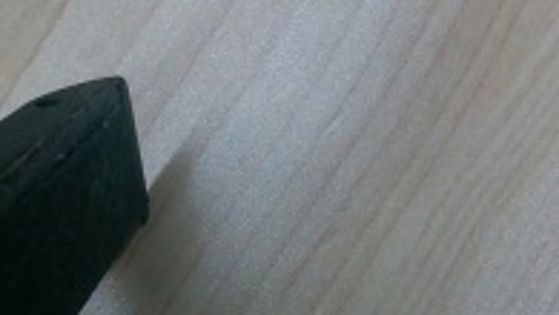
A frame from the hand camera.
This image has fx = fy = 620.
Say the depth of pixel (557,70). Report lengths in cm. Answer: I'd say 9.6 cm.
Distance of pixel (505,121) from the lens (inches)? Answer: The camera is 3.8 in from pixel (505,121).
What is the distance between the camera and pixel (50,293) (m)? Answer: 0.071 m.
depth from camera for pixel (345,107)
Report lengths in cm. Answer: Roughly 10.1 cm from the viewpoint.
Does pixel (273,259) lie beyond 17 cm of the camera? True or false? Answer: False
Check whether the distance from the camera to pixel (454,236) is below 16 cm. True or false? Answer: True
